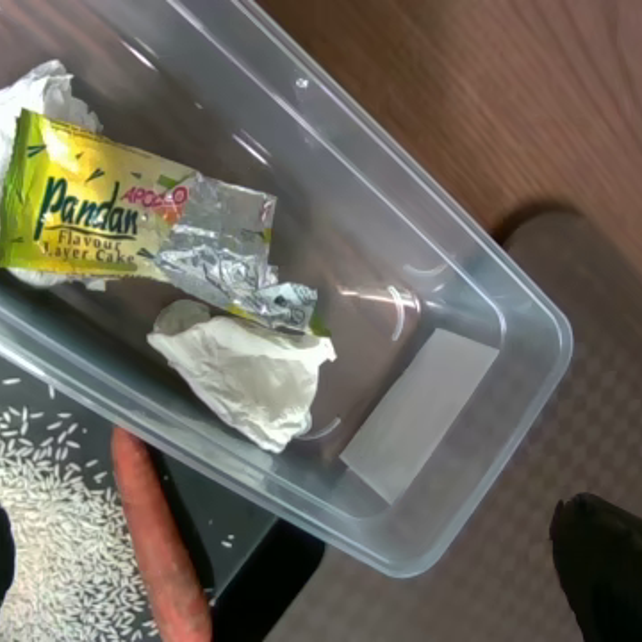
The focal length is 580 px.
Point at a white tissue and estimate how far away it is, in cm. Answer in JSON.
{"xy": [245, 364], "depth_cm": 26.2}
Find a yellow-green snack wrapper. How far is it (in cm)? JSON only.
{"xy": [93, 197], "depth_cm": 22.3}
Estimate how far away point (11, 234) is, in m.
0.209
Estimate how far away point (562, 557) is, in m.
0.094
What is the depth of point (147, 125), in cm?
26.8
